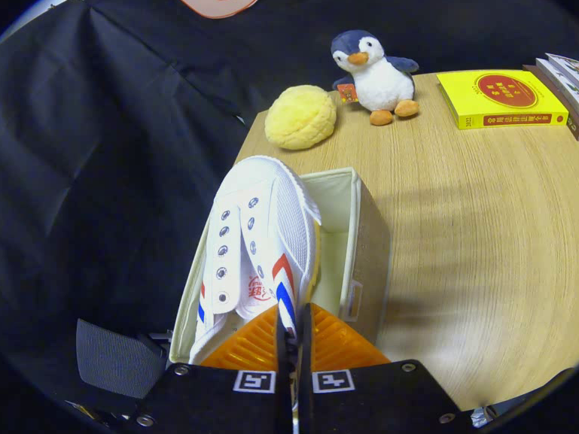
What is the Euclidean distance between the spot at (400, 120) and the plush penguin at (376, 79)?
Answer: Estimated: 10.9cm.
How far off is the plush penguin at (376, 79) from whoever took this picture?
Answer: Its depth is about 37.3cm.
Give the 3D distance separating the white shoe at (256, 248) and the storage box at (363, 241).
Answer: My estimate is 10.3cm.
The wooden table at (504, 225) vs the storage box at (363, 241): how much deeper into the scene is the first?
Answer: My estimate is 3.8cm.
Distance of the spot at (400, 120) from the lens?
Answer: The camera is 42.4cm from the spot at (400, 120).
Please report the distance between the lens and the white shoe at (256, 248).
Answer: About 14.9cm.
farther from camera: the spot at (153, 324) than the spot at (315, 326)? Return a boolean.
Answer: True
